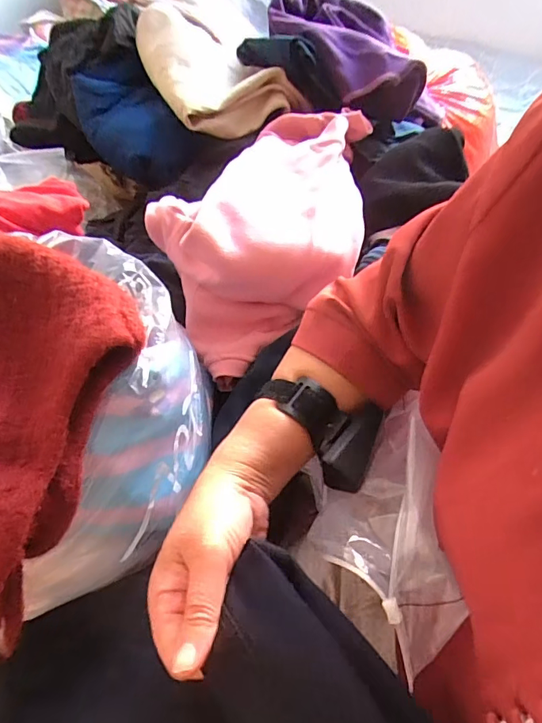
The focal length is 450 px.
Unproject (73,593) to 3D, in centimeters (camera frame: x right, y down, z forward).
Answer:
(-17.4, 20.4, 39.6)

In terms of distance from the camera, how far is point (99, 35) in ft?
2.195

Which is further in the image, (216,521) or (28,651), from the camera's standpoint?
(28,651)

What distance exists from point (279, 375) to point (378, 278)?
4.30 inches

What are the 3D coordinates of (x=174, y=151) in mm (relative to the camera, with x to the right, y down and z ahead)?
(-131, -286, 612)

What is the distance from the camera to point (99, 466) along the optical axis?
0.387 meters

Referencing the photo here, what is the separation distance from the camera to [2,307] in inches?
14.07

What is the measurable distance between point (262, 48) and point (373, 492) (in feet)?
2.108

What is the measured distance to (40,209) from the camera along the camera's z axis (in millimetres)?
476

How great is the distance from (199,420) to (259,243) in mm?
189

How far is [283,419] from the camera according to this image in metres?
0.338

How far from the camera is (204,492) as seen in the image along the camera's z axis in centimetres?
29.9

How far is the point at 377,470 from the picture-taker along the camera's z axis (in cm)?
39.1

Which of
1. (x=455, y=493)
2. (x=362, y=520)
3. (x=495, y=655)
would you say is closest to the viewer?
(x=495, y=655)

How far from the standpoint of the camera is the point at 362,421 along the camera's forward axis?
363 millimetres

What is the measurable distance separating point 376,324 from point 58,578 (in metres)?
0.342

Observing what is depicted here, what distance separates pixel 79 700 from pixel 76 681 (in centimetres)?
1.6

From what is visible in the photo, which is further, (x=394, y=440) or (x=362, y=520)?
(x=394, y=440)

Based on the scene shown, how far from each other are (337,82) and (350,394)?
19.09 inches

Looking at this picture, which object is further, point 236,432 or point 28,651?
point 28,651

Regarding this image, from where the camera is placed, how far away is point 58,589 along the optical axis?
387 millimetres

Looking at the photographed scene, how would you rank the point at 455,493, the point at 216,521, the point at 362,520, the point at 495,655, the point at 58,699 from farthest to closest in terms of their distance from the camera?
the point at 58,699, the point at 362,520, the point at 216,521, the point at 455,493, the point at 495,655

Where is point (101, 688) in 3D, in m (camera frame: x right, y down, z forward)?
(-0.143, 0.276, 0.379)
